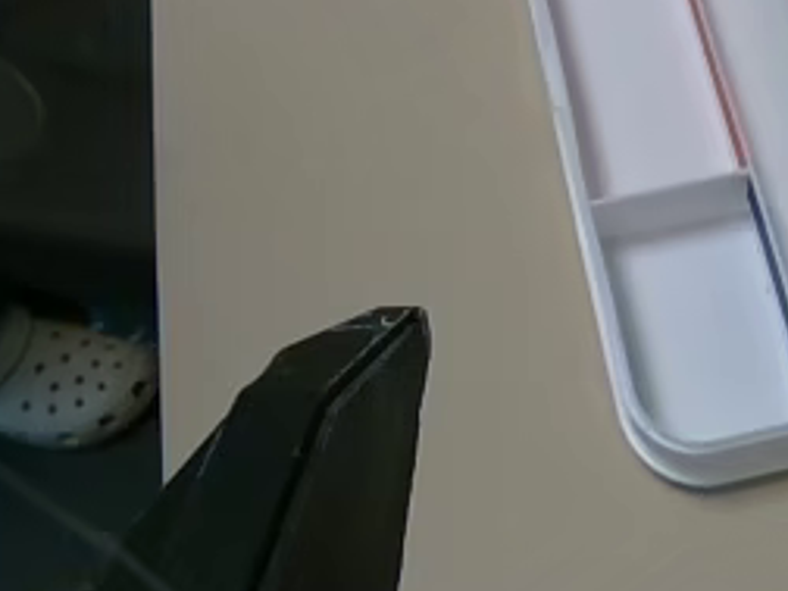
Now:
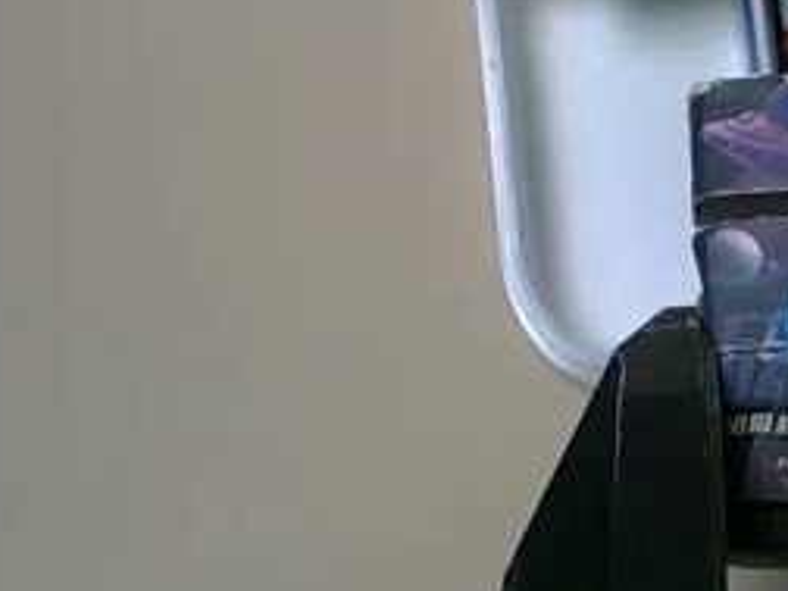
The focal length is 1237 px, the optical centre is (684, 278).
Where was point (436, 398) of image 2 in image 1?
[581, 503]
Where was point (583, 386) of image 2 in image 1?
[682, 482]
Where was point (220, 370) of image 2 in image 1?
[431, 502]
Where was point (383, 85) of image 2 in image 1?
[525, 309]
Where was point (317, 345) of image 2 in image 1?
[496, 478]
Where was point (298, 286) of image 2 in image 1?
[480, 441]
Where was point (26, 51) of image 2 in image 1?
[288, 316]
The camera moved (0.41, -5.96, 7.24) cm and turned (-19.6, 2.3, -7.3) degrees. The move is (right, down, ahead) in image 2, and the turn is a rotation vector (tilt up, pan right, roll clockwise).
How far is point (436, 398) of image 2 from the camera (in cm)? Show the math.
Match in image 1: (581, 503)
Lens distortion: small
With the camera's turn undone = (581, 503) rotated by (19.6, -2.3, 7.3) degrees = (530, 58)
Disparity in y = 58 − 398 = -340 px
Pixels from centre = 58 − 278 = -220 px
Depth = (focal length × move down − pixels from centre × move ahead) ÷ disparity = (1237 × (-5.96) − (-220) × 7.24) ÷ (-340) = (-7372.52 − (-1592.8)) ÷ (-340) = -5779.72 ÷ (-340) = 17.0 cm
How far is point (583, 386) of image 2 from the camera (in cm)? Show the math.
Match in image 1: (682, 482)
Lens distortion: small
With the camera's turn undone = (682, 482) rotated by (19.6, -2.3, 7.3) degrees = (633, 51)
Disparity in y = 51 − 386 = -335 px
Pixels from centre = 51 − 278 = -227 px
Depth = (focal length × move down − pixels from centre × move ahead) ÷ disparity = (1237 × (-5.96) − (-227) × 7.24) ÷ (-335) = (-7372.52 − (-1643.48)) ÷ (-335) = -5729.04 ÷ (-335) = 17.1 cm
